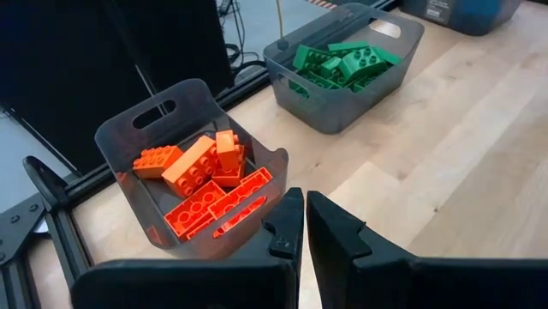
proximity winner the surface at column 61, row 95 vs the surface at column 166, row 186: surface at column 166, row 186
depth at the surface at column 353, row 189 (centimeters): 31.8
the surface at column 166, row 186 distance from the surface at column 138, row 85 (centimeters): 121.1
distance the surface at column 217, row 124 to the surface at column 61, row 95 (centimeters): 122.0
camera range to the surface at column 138, row 85 (centimeters): 135.6
distance from camera to the surface at column 218, row 238 (centimeters): 24.7
line length the surface at column 353, row 189 to the surface at column 218, row 238 (centimeters): 16.0
